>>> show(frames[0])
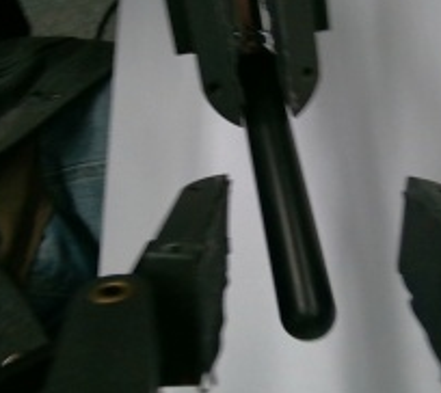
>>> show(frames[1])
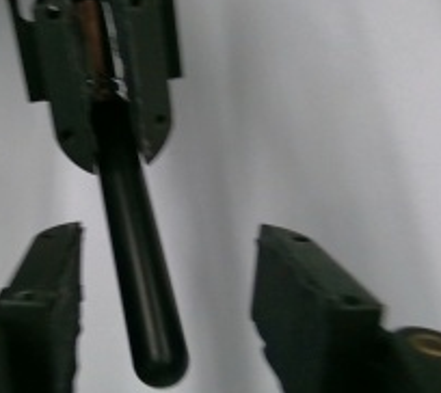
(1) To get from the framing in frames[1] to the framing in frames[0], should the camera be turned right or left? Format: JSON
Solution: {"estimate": "left"}
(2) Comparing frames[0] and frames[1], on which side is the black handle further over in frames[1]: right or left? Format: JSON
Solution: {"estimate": "left"}
